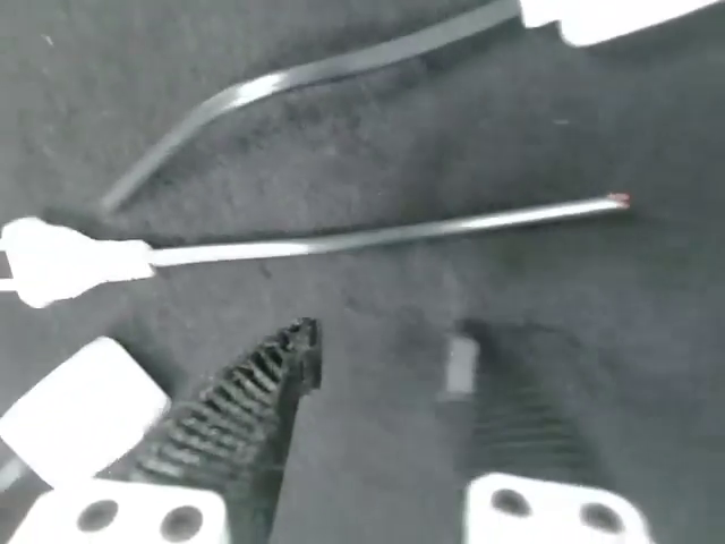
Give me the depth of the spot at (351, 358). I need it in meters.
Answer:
I'd say 0.161 meters.
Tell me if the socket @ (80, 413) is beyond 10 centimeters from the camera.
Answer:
yes
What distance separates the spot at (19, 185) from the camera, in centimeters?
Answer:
Around 16.0 centimeters.
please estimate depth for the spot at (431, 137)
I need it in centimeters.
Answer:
Close to 13.4 centimeters.
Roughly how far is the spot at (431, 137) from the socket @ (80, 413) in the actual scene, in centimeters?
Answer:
About 14.2 centimeters apart.
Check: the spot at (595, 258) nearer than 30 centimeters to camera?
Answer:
yes
